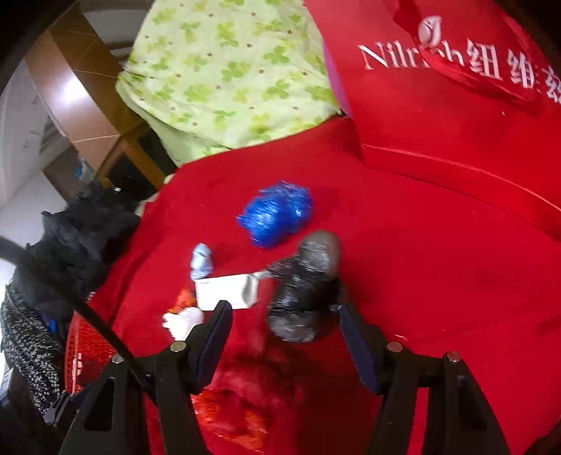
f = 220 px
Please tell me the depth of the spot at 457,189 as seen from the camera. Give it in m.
Looks like 0.205 m.
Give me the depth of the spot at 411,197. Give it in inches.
Looks like 9.6 in.
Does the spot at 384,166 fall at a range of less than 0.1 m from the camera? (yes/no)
no
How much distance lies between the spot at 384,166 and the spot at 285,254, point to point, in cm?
Estimated: 19.9 cm.
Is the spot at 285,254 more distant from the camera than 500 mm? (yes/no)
no
